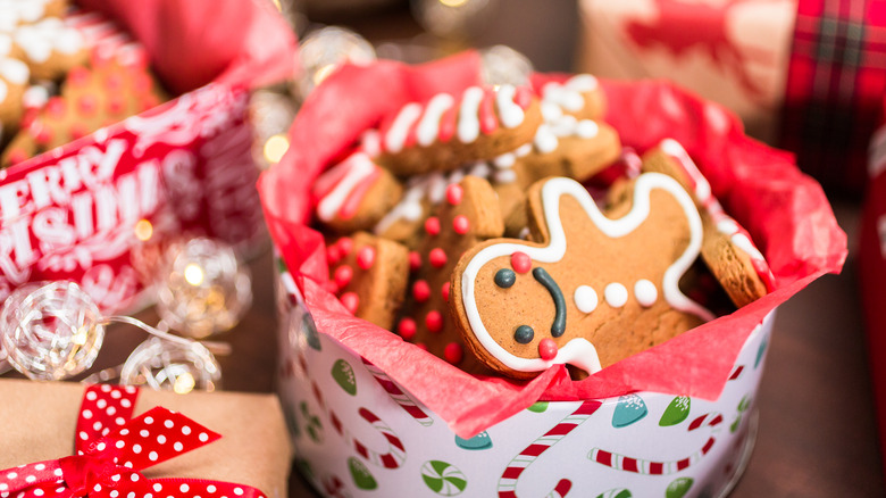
(1) If I'm looking through this camera, how far away is the gingerbread cookie at (582, 280) in centimeters? Just the number.
Solution: 39.9
(2) How far does point (23, 133) lie from the point of view of this shot in centimeters? Just the number.
Solution: 48.2
(3) Find the distance between point (627, 403) and the camera. [centimeters] Just the number.
Solution: 36.8
(4) How far does the camera sit from point (638, 299) in centimeters? Just the number.
Solution: 40.5
(5) distance camera point (124, 21)
[centimeters] Just the number.
Solution: 54.2
(6) What is the direct line distance between point (627, 403) and the gingerbread cookie at (582, 280) in centimeters? Just the number.
Solution: 5.0
(7) For the log: distance between point (23, 133) and point (638, 299) in centimeters? Just the number.
Solution: 26.5
